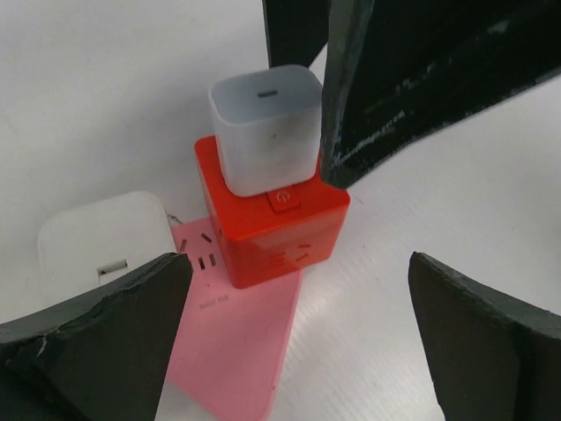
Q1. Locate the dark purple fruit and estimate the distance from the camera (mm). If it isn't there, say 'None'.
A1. None

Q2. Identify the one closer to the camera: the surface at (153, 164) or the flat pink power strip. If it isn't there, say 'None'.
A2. flat pink power strip

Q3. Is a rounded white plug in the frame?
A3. yes

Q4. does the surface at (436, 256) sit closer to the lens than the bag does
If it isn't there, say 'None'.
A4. None

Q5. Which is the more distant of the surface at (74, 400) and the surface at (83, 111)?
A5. surface at (83, 111)

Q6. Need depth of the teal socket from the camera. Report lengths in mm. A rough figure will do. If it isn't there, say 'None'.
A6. None

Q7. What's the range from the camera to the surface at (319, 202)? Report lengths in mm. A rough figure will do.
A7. 172

